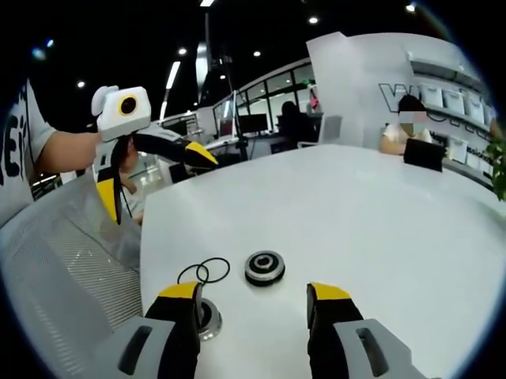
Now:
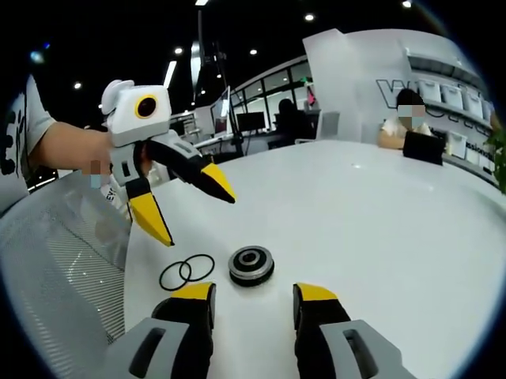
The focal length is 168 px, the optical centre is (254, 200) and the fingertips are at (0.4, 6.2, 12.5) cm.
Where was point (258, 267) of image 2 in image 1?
[272, 270]
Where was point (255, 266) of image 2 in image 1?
[269, 269]
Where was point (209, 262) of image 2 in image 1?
[224, 265]
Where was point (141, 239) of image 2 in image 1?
[153, 242]
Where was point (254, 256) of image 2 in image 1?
[267, 260]
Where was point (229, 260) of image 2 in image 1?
[245, 263]
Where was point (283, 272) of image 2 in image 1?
[292, 275]
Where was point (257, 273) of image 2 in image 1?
[271, 275]
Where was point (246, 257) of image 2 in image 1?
[260, 261]
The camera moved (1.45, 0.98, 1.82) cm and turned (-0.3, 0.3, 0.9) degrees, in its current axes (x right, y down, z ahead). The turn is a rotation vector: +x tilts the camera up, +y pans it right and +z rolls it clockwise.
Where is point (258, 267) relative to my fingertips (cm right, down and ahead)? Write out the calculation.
Match in image 1: (272, 270)
Lens distortion: too large to triangulate
Depth ≈ 13.9 cm
Right of the camera ≈ 0.4 cm
Down from the camera ≈ 5.9 cm
Offset = (right, down, depth) − fingertips = (0.4, 5.9, 13.9) − (0.4, 6.2, 12.5) = (0.0, -0.3, 1.4) cm
Between the fingers? maybe
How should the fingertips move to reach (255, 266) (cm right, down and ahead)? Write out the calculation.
Match in image 1: (269, 269)
Lens distortion: too large to triangulate
Depth ≈ 14.0 cm
Right of the camera ≈ 0.1 cm
Down from the camera ≈ 5.8 cm
Offset = (right, down, depth) − fingertips = (0.1, 5.8, 14.0) − (0.4, 6.2, 12.5) = (-0.3, -0.4, 1.5) cm
Between the fingers? maybe
